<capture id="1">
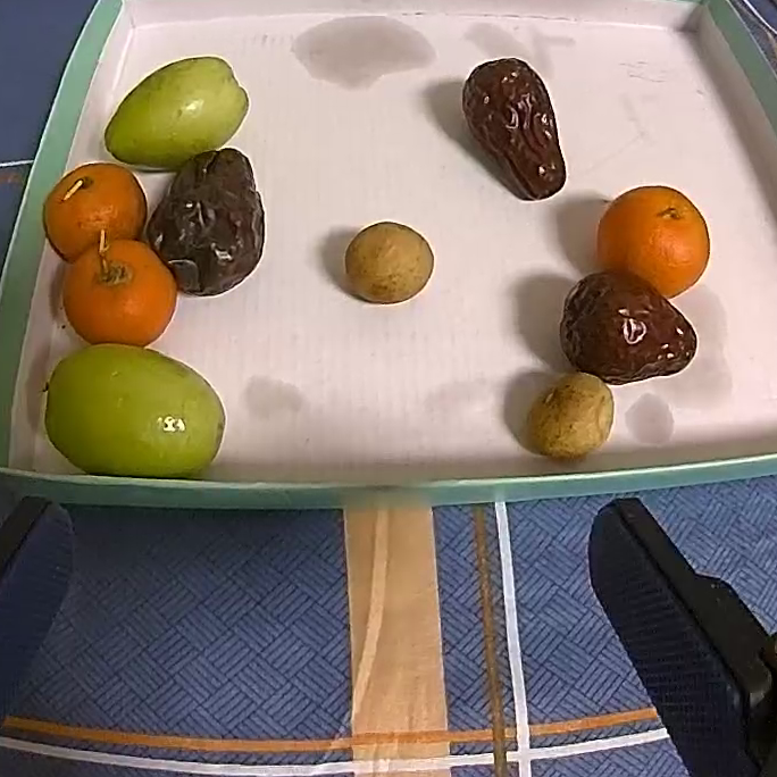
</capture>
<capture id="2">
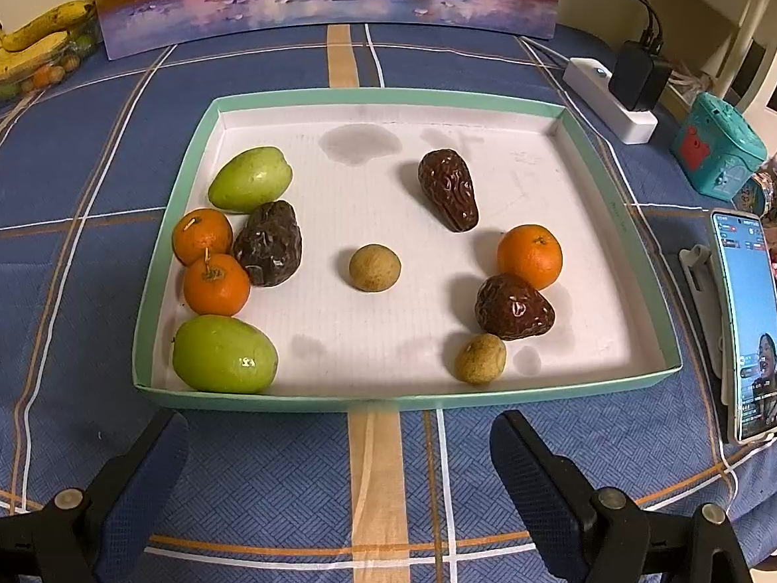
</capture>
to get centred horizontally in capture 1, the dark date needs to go left.
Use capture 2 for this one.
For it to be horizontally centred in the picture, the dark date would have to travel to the right.
